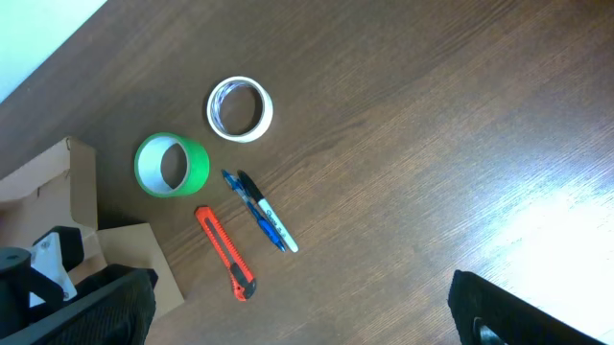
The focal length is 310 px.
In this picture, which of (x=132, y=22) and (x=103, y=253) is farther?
(x=132, y=22)

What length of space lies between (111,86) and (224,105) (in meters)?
0.203

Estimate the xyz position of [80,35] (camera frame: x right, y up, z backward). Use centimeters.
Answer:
(-37.9, 23.0, -52.1)

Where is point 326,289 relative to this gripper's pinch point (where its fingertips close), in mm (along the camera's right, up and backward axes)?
(31, -129, -335)

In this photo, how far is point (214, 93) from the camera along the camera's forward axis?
0.446 metres

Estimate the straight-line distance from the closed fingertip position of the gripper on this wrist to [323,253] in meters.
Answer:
0.348

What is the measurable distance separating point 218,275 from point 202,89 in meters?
0.281

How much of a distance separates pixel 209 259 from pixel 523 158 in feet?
1.475

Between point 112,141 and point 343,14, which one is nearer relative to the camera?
point 343,14

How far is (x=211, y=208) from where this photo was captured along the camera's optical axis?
0.465 meters

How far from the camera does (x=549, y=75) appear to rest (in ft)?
1.277

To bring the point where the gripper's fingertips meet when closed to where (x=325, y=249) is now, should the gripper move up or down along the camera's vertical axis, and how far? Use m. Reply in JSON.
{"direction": "down", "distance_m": 0.073}

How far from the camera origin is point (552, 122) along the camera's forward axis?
38.7cm

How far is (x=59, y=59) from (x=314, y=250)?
534 mm

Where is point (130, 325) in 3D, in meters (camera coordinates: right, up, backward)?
(-0.046, -0.041, -0.083)

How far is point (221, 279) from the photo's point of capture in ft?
1.503

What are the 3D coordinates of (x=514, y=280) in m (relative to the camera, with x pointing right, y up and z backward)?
(0.265, -0.137, -0.388)

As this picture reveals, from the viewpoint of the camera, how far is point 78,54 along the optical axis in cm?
52.1

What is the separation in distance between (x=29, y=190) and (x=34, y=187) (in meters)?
0.010

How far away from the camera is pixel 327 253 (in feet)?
1.415

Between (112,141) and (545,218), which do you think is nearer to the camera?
(545,218)

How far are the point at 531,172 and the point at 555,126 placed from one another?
66mm

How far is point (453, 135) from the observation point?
407 mm

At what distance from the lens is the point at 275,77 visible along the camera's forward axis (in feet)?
1.491

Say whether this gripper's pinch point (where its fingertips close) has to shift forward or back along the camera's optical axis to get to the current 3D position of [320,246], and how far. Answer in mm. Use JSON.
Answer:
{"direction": "forward", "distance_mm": 339}
